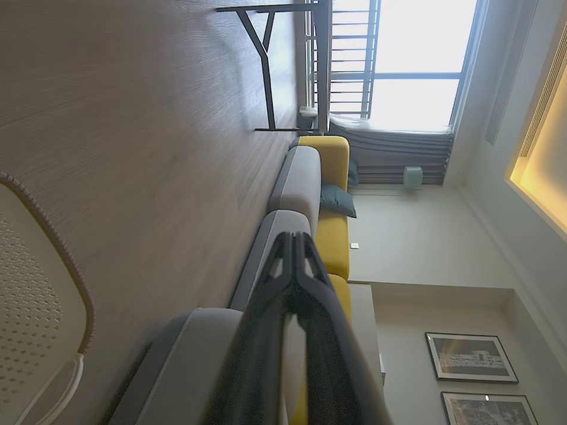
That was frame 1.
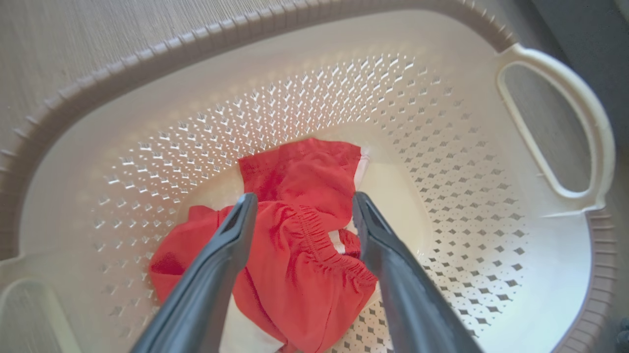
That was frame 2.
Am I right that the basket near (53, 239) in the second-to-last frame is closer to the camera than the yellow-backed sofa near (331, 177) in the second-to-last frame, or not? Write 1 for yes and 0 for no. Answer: 1
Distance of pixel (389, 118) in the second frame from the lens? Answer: It's about 9.3 inches away.
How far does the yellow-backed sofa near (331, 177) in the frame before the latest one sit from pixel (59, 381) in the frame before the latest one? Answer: roughly 105.7 inches
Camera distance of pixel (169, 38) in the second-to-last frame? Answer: It's roughly 33.5 inches from the lens.
